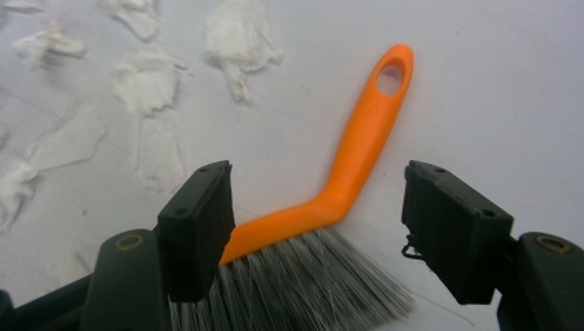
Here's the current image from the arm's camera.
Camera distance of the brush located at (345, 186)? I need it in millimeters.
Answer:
165 mm
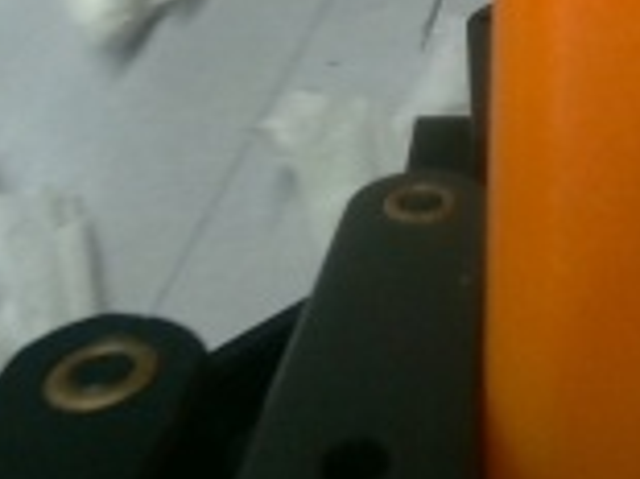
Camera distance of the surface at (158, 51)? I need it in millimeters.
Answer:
173 mm
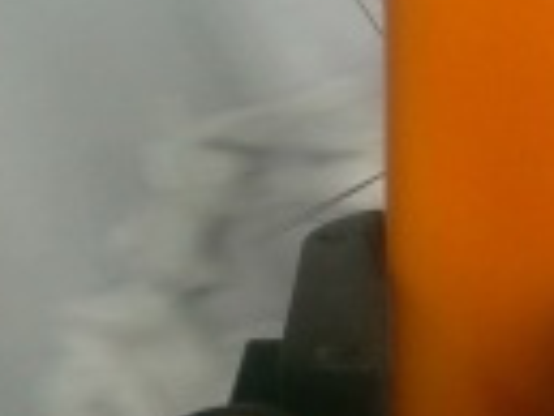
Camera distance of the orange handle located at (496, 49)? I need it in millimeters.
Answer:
84 mm
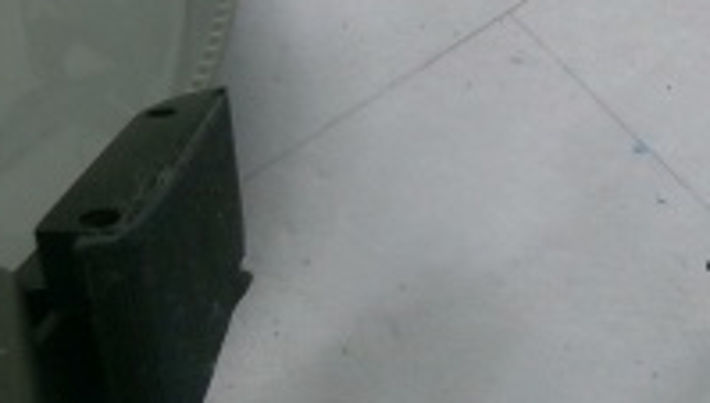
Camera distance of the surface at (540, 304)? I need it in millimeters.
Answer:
134 mm
